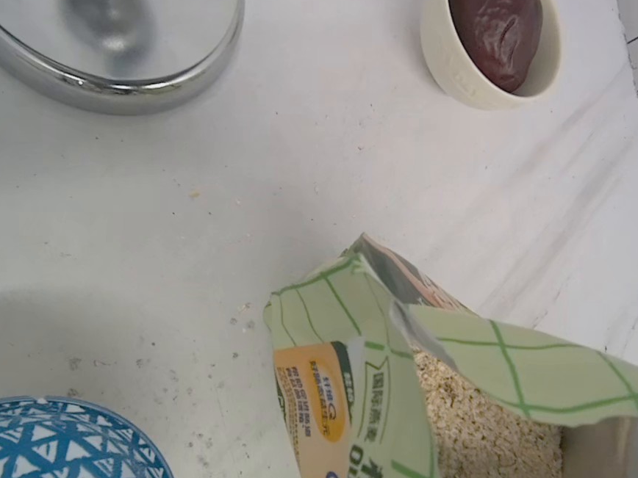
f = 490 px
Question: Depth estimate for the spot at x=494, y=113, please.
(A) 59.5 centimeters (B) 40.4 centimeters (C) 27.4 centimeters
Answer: B

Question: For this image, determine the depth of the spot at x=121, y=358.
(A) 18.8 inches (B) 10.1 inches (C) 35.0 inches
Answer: B

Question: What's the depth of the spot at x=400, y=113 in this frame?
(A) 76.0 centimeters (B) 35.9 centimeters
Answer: B

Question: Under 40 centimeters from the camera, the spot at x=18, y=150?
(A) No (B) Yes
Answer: B

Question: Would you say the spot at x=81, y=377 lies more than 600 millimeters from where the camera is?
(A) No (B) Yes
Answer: A

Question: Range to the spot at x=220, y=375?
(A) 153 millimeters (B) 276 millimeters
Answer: B

